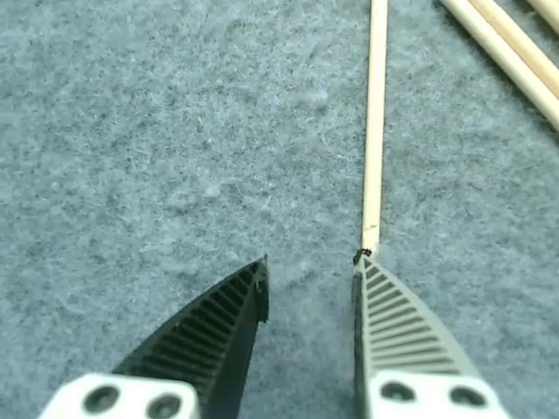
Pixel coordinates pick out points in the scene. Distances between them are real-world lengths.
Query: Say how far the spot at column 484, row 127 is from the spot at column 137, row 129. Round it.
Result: 12 cm.
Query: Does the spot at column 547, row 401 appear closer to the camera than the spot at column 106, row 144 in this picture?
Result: Yes.
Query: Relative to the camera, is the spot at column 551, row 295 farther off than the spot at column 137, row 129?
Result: No.
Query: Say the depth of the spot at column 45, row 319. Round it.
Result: 15 cm.
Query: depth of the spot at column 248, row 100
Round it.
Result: 14 cm.
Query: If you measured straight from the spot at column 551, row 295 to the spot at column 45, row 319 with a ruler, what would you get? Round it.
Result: 17 cm.
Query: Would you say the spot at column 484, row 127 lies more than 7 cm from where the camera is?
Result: Yes.
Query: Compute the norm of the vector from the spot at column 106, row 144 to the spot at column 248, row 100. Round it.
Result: 6 cm.
